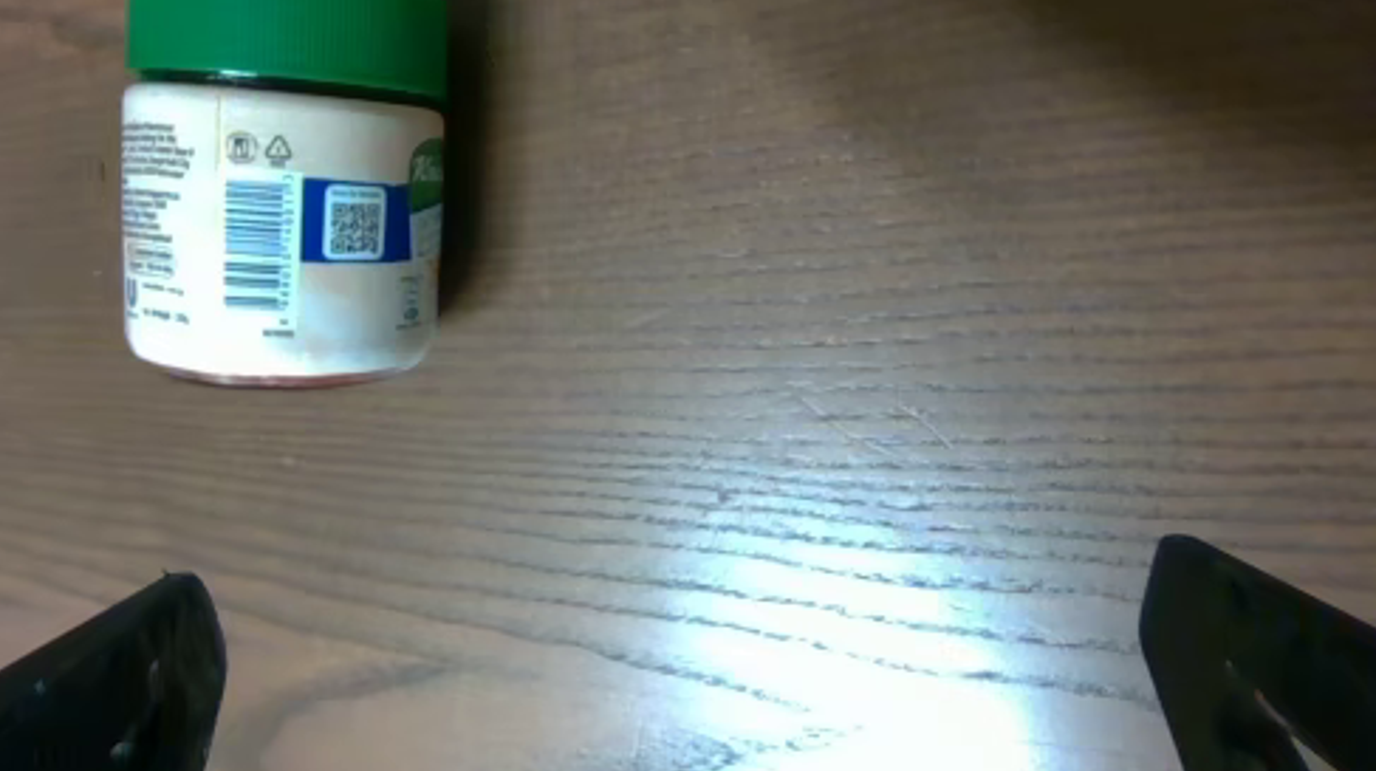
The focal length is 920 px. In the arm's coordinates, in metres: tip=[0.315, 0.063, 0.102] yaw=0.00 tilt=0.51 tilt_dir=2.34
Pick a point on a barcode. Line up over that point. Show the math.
Barcode: at (261, 196)
Going straight down, the gripper lands at: (851, 425)
Error right in the picture ≈ -0.102 m
Error up in the picture ≈ 0.048 m
Picture right, in the arm's axes = (cos(yaw), sin(yaw)) = (cos(0.00), sin(0.00)) = (1.000, 0.000)
Picture up, in the arm's axes = (-sin(yaw), cos(yaw)) = (0.000, 1.000)
Move = error right × picture right + error up × picture up = -0.102 × (1.000, 0.000) + 0.048 × (0.000, 1.000) = (-0.102, 0.048) m
Goal = tip + move = (0.315, 0.063) + (-0.102, 0.048) = (0.213, 0.111) m
Length of the move = √((-0.102)² + 0.048²) = 0.113 m
Lined up before the move (within 0.02 m)? 0.113 ≥ 0.02, so no
